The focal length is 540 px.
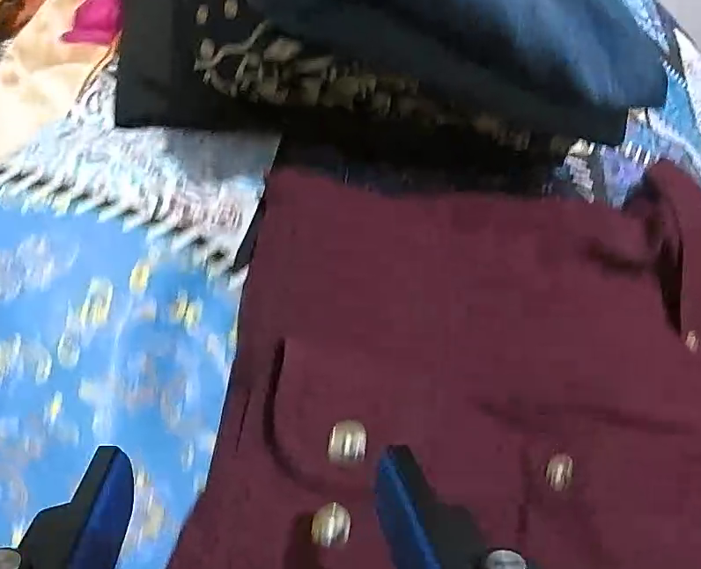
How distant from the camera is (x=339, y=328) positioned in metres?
0.202

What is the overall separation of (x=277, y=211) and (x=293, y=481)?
10.6 cm

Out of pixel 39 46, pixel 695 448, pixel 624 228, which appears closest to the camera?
pixel 695 448

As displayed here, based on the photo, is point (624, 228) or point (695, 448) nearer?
point (695, 448)

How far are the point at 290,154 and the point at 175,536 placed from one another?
0.200 meters

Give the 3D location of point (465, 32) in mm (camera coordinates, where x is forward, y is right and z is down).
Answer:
(198, 49, -101)

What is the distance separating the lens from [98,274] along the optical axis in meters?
0.182

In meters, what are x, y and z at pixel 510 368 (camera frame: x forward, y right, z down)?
(0.215, 0.066, 0.033)

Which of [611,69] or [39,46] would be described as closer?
[611,69]

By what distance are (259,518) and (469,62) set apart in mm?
197

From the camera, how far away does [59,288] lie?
6.89 inches

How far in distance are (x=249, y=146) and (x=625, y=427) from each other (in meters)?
0.230

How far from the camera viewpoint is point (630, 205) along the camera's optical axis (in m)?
0.298

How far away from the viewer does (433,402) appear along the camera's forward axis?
196mm

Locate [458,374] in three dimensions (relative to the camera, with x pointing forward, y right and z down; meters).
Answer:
(0.206, 0.042, 0.034)

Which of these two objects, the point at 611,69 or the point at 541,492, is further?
the point at 611,69

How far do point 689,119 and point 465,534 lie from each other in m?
0.737

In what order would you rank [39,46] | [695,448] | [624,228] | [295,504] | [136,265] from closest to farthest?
[295,504]
[136,265]
[695,448]
[624,228]
[39,46]

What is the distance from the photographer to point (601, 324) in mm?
244

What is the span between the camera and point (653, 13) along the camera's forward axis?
26.27 inches

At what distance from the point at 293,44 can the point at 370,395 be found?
14.0 centimetres

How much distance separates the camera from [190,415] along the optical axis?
185mm

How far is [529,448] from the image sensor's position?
0.641 feet
